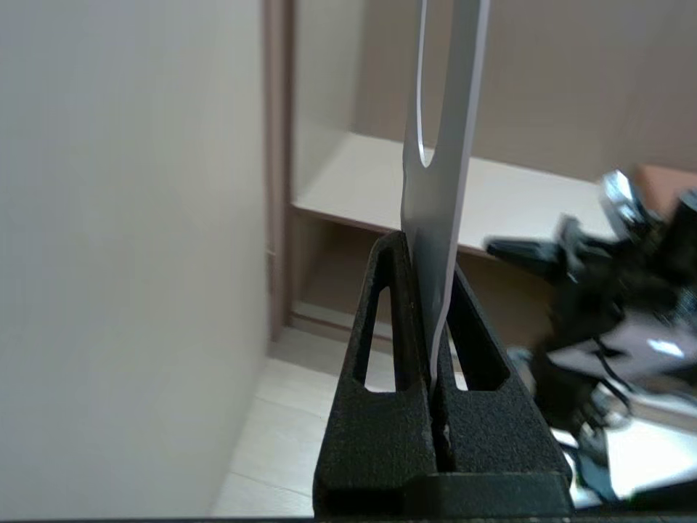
Query: I'd like to know which is nearer the camera: the spot at [396, 178] or the spot at [70, 222].
Result: The spot at [70, 222] sits closer.
Query: How much distance separates the camera from the spot at [528, 301]? Roughly is fine.
Result: Approximately 143 cm.
Query: Which of the spot at [116, 280] and the spot at [148, 355] is the camera farther from?
Result: The spot at [148, 355] is farther.
Query: From where the camera stands, is the spot at [147, 472] or the spot at [396, 134] closer?
Result: The spot at [147, 472] is nearer the lens.
Query: Distance from the spot at [396, 178] to the spot at [528, 301]? Roughly is fine.
Result: approx 58 cm
Query: Tell me the distance between the spot at [148, 355] and the spot at [147, 472]. Roughly is fine.
Result: About 17 cm apart.
